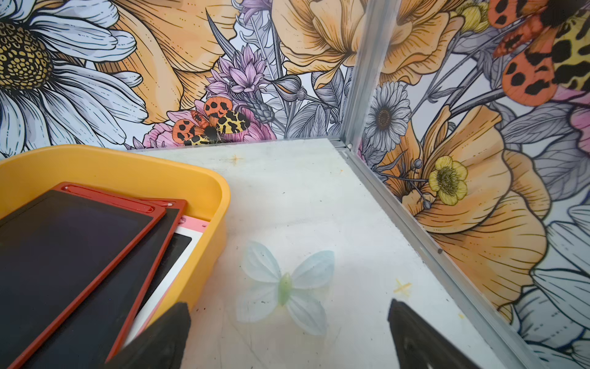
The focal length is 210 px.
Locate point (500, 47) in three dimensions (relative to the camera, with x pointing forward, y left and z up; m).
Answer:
(0.226, -0.229, 0.148)

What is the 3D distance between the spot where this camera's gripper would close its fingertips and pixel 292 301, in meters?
0.120

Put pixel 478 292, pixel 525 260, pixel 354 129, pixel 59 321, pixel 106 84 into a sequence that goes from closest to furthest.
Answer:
pixel 59 321
pixel 525 260
pixel 478 292
pixel 106 84
pixel 354 129

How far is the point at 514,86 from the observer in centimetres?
21.8

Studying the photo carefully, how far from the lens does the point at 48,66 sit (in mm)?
312

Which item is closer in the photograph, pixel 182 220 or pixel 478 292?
pixel 182 220

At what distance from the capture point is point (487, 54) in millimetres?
237

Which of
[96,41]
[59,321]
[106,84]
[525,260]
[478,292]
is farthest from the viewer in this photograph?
[106,84]

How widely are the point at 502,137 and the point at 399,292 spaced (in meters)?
0.200

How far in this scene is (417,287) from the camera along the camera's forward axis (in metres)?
0.223

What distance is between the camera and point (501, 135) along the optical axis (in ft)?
0.764

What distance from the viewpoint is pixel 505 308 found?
0.246 m

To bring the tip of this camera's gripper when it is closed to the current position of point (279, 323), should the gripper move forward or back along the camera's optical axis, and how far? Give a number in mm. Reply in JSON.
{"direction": "forward", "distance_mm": 94}

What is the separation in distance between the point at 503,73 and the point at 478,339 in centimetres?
25.7

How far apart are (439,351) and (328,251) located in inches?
7.30

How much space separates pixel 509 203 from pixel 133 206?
428 mm

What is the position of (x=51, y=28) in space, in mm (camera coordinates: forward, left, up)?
(290, 334, 216)

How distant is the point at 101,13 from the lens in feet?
0.964

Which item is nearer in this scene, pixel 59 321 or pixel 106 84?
pixel 59 321

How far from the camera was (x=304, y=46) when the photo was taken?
383 mm

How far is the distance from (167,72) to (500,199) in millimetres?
508

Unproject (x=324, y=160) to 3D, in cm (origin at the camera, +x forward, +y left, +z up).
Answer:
(39.1, -6.5, 5.7)

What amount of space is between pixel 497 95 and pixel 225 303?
35.9 cm

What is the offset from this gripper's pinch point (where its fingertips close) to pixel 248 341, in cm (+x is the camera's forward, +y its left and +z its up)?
(8.3, 3.6, -6.8)

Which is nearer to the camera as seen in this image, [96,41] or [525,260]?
[525,260]

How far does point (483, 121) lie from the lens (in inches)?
9.75

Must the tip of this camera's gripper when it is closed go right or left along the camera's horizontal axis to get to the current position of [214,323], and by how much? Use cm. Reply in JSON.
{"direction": "left", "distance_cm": 6.8}
